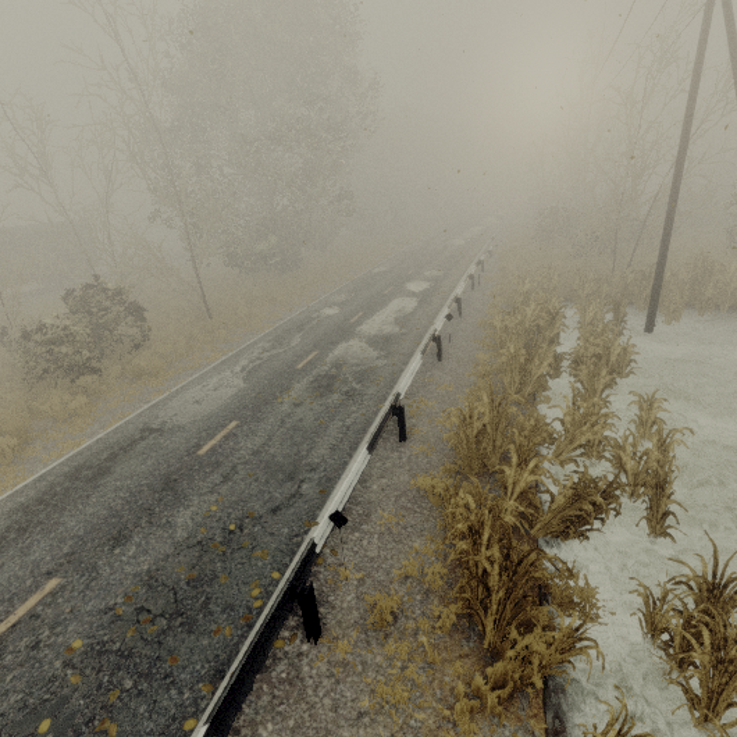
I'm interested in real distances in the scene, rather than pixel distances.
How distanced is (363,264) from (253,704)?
3155cm

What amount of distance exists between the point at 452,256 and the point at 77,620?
30.6 metres

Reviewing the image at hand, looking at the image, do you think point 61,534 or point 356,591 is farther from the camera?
point 61,534

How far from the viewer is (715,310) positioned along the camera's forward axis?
58.0 ft

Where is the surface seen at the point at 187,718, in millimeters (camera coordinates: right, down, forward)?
(-2095, 4012, 5385)

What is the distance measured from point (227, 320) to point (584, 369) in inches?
651

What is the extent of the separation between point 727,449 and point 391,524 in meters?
7.87

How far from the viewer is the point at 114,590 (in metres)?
7.06

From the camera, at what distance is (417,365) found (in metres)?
13.0

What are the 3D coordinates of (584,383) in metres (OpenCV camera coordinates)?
(5.72, 0.35, 11.84)

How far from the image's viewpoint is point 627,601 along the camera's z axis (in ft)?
23.1

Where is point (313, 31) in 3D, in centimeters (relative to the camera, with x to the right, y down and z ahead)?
(-325, -1998, 2511)

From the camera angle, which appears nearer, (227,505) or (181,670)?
(181,670)

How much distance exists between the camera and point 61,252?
3392cm

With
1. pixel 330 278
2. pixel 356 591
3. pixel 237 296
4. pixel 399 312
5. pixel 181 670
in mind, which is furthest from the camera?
pixel 330 278

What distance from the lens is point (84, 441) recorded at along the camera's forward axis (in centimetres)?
1194

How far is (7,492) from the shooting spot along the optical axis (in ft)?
32.7

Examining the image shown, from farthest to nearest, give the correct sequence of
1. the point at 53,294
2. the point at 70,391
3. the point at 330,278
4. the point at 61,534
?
the point at 53,294
the point at 330,278
the point at 70,391
the point at 61,534

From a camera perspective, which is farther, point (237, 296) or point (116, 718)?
point (237, 296)

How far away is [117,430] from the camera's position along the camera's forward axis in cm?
1219

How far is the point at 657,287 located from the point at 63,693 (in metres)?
18.3

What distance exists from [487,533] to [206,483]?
240 inches
